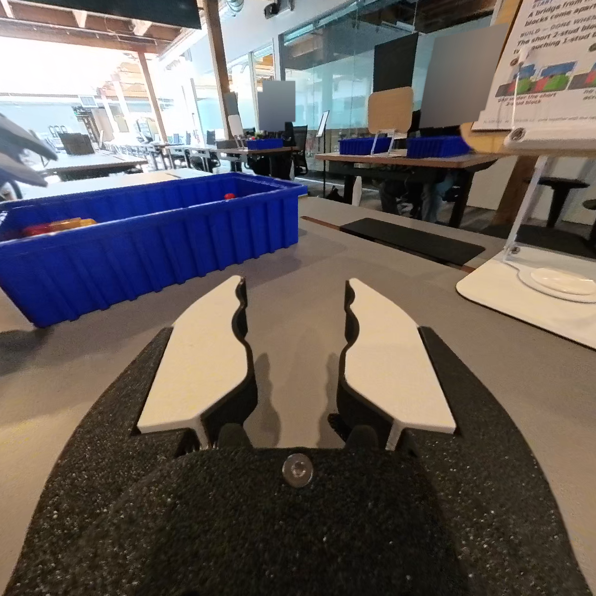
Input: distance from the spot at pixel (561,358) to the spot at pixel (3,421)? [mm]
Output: ~468 millimeters
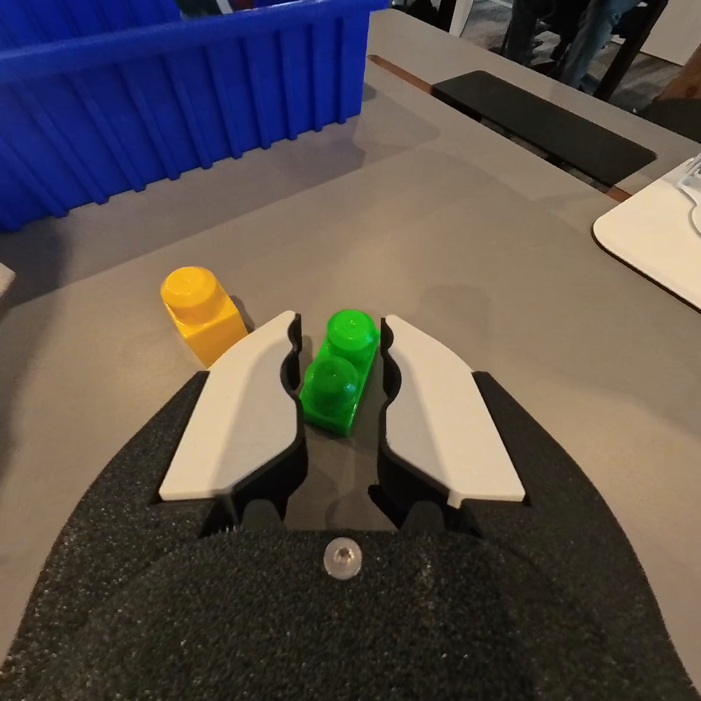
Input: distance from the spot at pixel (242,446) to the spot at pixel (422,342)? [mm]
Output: ~64 millimeters
